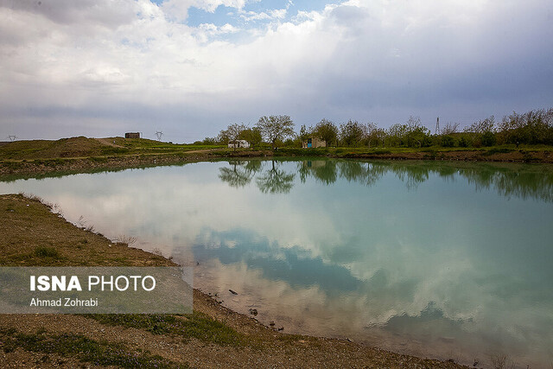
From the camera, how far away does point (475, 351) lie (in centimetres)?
716

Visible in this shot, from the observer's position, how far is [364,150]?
79.2m

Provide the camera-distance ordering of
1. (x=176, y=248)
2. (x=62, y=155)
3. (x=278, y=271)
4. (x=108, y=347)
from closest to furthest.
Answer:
(x=108, y=347) < (x=278, y=271) < (x=176, y=248) < (x=62, y=155)

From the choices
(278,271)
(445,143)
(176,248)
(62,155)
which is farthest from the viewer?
(445,143)

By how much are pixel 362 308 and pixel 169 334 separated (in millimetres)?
5283

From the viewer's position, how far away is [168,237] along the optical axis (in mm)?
15766

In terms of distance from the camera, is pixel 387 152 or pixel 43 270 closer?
pixel 43 270

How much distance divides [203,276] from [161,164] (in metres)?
56.1

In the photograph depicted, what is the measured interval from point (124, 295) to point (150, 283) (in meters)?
1.34

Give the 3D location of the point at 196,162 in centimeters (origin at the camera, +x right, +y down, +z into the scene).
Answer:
(-1738, -470, 6956)

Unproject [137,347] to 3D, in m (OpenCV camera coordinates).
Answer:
(-2.46, 2.89, 5.66)

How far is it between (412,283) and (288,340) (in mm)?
5557

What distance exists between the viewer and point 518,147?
210 feet

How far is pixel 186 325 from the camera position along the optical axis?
7.04m

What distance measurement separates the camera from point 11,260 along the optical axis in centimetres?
934

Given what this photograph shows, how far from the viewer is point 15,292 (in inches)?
287

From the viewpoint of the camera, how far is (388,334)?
25.5 feet

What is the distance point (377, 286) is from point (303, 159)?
6711 cm

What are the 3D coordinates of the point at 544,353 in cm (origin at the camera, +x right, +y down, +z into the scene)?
(596, 374, 711)

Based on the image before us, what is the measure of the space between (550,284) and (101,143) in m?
83.3

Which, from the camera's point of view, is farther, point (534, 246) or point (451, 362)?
point (534, 246)

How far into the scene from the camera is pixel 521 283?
1076 cm
